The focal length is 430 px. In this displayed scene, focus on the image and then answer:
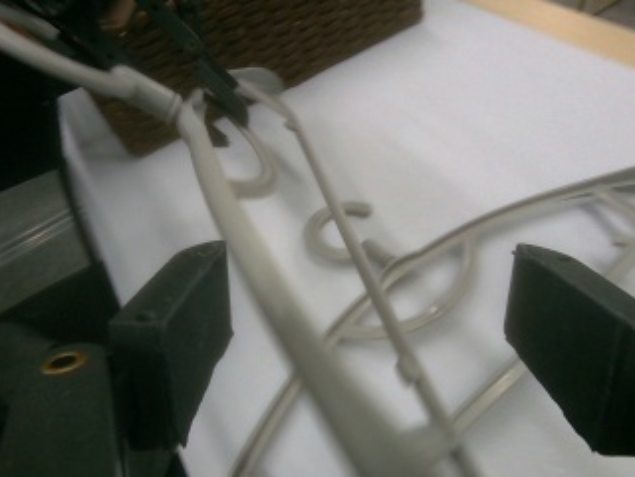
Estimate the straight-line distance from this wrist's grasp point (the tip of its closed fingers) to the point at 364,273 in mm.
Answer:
189

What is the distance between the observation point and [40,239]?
4.716ft

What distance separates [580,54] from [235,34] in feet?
1.129

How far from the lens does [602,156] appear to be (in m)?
0.340

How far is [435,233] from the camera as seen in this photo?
1.063 feet

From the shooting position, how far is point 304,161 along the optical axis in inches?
15.67

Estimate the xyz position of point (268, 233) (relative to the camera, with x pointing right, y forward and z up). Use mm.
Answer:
(-39, 353, 4)

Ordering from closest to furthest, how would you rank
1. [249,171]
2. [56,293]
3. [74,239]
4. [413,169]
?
[413,169]
[249,171]
[56,293]
[74,239]

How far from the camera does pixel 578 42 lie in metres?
0.461

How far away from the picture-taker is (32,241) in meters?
1.435

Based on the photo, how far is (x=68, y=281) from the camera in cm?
52.3

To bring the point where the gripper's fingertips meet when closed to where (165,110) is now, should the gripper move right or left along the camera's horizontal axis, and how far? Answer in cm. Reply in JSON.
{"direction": "left", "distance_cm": 9.2}

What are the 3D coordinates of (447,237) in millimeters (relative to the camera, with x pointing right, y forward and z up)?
(92, 302, 1)

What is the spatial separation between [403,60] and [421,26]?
0.244ft

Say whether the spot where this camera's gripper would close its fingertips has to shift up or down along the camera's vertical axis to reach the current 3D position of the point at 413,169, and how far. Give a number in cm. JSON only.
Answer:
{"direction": "up", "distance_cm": 6.5}

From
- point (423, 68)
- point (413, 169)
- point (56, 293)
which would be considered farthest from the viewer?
point (56, 293)

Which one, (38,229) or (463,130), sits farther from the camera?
(38,229)

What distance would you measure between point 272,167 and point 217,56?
126mm

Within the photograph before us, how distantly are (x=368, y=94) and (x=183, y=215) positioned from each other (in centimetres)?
22.3

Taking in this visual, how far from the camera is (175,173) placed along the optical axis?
41.9 centimetres

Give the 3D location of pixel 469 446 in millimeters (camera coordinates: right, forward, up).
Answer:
(83, 233, -114)

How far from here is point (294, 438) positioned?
0.252m

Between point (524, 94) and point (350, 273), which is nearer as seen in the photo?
point (350, 273)

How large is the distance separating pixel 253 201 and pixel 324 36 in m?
0.211

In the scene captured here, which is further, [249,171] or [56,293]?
[56,293]

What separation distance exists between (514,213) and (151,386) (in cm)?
30.3

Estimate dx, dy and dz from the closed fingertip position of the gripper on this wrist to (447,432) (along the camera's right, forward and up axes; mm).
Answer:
(57, 114, -96)
